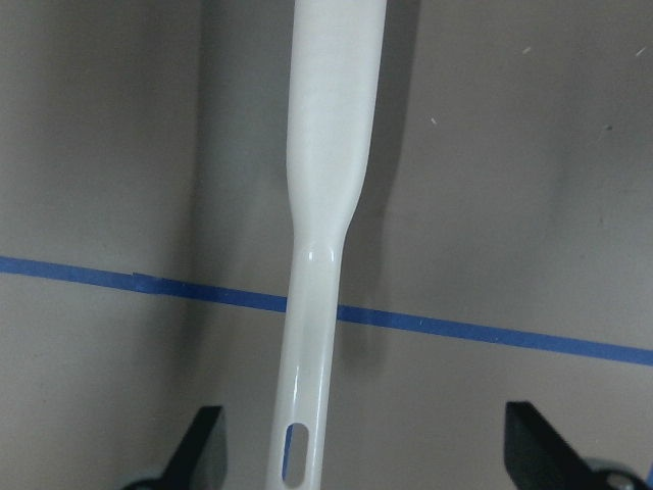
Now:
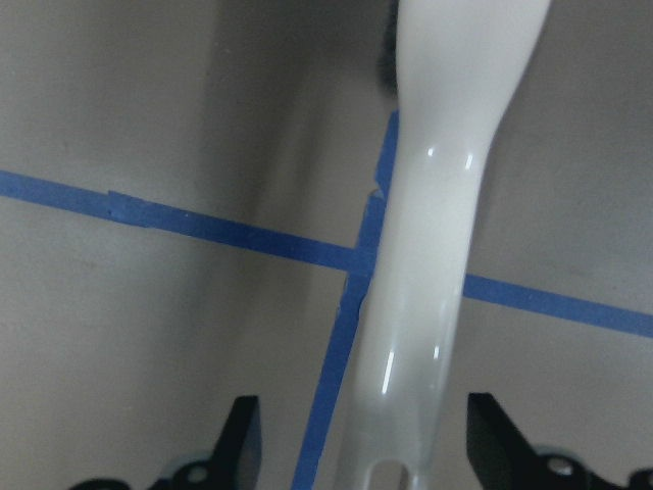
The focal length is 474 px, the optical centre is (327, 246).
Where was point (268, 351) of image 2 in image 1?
[244, 372]
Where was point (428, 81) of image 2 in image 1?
[298, 210]
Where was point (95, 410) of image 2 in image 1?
[130, 422]
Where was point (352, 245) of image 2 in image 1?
hidden
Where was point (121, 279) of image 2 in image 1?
[144, 329]
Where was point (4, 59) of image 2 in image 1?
[66, 198]
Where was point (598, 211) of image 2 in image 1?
[454, 261]
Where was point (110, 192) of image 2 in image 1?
[134, 273]
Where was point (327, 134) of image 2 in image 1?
[268, 226]
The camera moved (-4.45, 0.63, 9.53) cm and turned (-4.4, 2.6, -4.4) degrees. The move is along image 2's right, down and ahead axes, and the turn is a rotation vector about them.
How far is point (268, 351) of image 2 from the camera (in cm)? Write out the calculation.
Match in image 1: (244, 372)
Lens distortion: small
Corrected for the turn = (244, 372) rotated by (4.4, -2.6, 4.4) degrees = (215, 327)
Parallax in x = 215 − 268 = -53 px
Pixels from centre = 215 − 327 = -112 px
Depth = (focal length × move right − pixels from centre × move ahead) / parallax = (474 × (-4.45) − (-112) × 9.53) / (-53) = (-2109.3 − (-1067.36)) / (-53) = -1041.94 / (-53) = 19.7 cm
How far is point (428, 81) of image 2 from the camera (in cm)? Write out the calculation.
Match in image 1: (298, 210)
Lens distortion: small
Corrected for the turn = (298, 210) rotated by (4.4, -2.6, 4.4) degrees = (280, 170)
Parallax in x = 280 − 428 = -148 px
Pixels from centre = 280 − 327 = -47 px
Depth = (focal length × move right − pixels from centre × move ahead) / parallax = (474 × (-4.45) − (-47) × 9.53) / (-148) = (-2109.3 − (-447.91)) / (-148) = -1661.39 / (-148) = 11.2 cm
